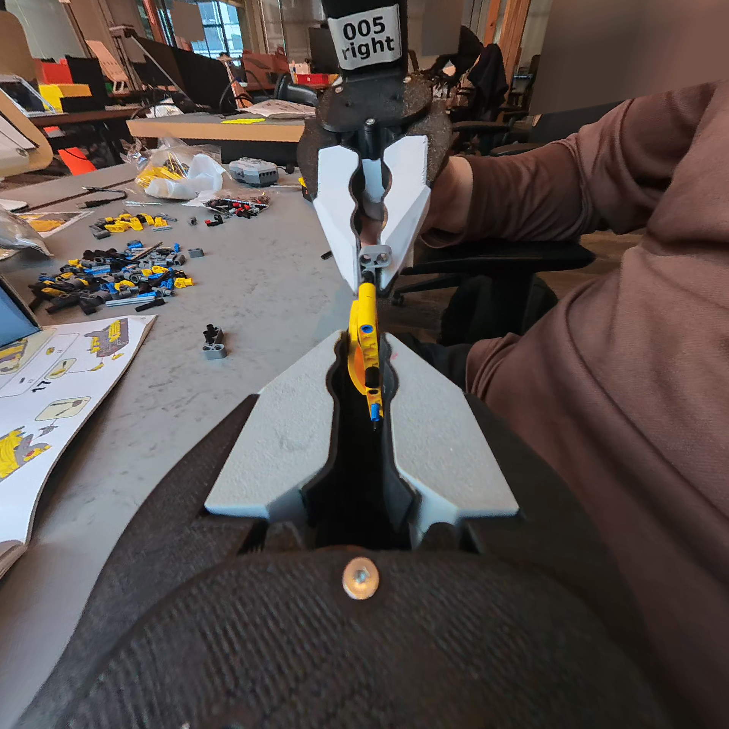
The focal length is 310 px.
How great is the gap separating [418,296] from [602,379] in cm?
148.2

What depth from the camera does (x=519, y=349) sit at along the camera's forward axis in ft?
0.829

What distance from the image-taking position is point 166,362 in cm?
22.0

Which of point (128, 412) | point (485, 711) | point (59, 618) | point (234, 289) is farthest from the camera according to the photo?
point (234, 289)

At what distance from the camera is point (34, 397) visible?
7.39 inches

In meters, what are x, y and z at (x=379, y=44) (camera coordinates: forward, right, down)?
(0.183, 0.009, -0.191)

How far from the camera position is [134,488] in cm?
15.1

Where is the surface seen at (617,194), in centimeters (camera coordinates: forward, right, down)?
(30.8, 25.5, -17.1)

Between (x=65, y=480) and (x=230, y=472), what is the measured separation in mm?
149

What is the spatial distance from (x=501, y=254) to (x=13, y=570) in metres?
0.426

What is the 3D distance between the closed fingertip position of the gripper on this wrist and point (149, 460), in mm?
133

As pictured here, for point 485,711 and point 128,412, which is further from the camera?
point 128,412

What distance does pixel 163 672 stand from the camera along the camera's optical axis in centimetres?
4.1

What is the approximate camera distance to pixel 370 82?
0.646ft

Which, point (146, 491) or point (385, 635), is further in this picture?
point (146, 491)

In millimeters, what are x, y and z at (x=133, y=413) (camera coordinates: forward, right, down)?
(186, -140, 30)

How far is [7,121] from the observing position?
0.463m

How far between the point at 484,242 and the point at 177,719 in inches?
16.55

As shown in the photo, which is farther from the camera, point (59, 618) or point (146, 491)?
point (146, 491)

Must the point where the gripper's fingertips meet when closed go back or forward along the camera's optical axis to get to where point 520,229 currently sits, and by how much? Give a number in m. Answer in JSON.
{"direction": "forward", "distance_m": 0.201}

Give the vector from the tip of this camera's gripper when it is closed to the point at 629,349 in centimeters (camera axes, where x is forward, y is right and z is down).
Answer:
(0.8, 13.9, 0.7)

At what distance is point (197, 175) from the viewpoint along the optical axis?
537mm

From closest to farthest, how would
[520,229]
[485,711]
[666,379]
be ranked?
[485,711], [666,379], [520,229]

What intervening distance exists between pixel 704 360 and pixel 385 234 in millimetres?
151

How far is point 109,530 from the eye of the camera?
0.137 metres

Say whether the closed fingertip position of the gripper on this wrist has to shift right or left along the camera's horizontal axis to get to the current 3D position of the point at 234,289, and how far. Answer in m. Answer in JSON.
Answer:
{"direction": "left", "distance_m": 0.127}

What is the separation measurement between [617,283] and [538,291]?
2.211 ft
